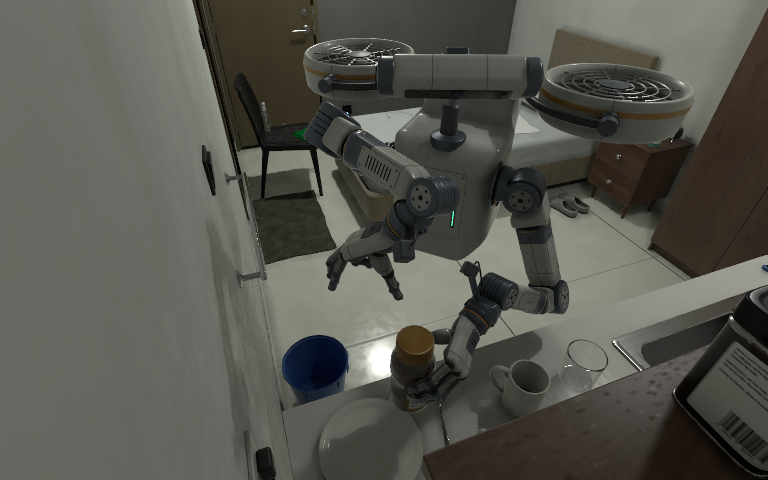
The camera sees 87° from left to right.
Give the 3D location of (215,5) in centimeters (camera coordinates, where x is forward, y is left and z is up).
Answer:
(319.3, 132.0, 183.7)

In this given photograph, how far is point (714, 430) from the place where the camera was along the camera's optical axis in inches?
11.99

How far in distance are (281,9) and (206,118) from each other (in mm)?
2609

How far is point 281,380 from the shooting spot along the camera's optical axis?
1.94m

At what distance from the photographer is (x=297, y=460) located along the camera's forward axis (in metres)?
0.78

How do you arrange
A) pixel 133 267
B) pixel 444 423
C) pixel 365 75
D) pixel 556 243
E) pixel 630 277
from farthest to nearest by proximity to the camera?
pixel 556 243, pixel 630 277, pixel 365 75, pixel 444 423, pixel 133 267

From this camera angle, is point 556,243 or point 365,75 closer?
point 365,75

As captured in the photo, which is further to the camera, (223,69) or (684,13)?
(223,69)

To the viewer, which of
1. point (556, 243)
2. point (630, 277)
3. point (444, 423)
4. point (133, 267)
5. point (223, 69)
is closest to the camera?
point (133, 267)

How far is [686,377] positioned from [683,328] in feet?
2.89

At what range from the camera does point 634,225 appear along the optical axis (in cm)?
293.4

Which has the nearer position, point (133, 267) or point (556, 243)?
point (133, 267)

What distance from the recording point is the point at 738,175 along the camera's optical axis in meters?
2.10

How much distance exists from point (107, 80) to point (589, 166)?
3.45 metres

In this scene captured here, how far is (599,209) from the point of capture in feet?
10.17

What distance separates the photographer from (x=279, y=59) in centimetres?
357.7

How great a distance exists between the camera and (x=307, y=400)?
5.532 ft

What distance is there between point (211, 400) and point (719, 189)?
269.4cm

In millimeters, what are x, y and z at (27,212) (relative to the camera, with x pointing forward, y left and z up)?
(179, 156, 12)

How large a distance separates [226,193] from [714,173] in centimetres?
247.3

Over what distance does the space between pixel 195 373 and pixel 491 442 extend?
29.1cm

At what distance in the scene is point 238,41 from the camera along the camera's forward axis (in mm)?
3389

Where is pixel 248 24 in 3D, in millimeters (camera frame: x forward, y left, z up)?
(3344, 1112, 1768)
